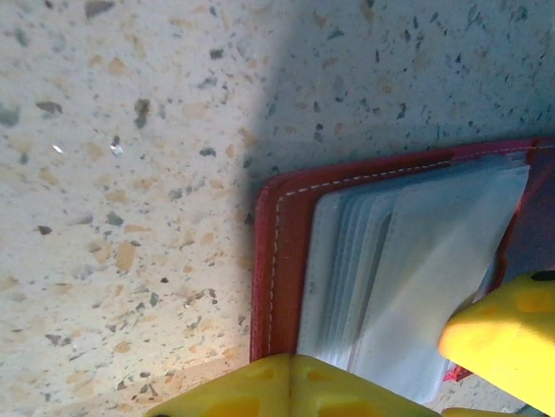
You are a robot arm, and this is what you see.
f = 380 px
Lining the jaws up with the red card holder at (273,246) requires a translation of 0.1 inches to the left and 1.4 inches up.
